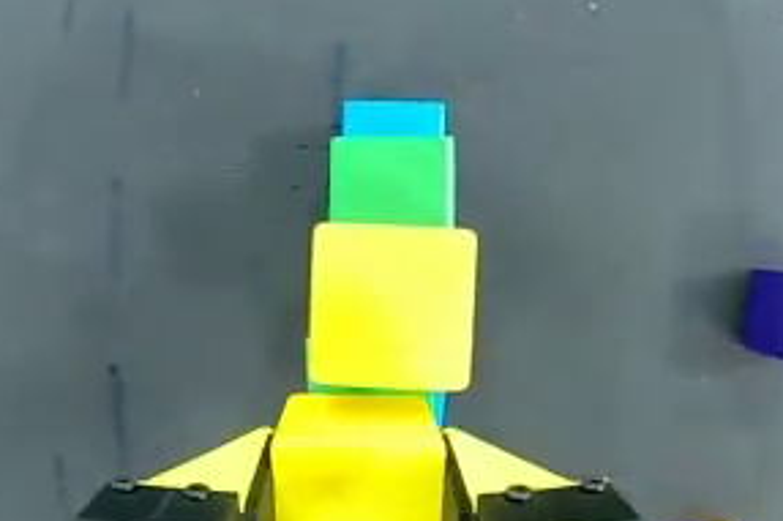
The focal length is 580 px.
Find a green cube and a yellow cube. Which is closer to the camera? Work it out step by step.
Green cube: at (388, 178), depth ≈ 13.3 cm
Yellow cube: at (394, 287), depth ≈ 10.3 cm
Compare the depths: 10.3 < 13.3
Closer: yellow cube
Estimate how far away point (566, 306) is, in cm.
18.6
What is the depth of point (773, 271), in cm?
16.5
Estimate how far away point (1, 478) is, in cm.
20.4
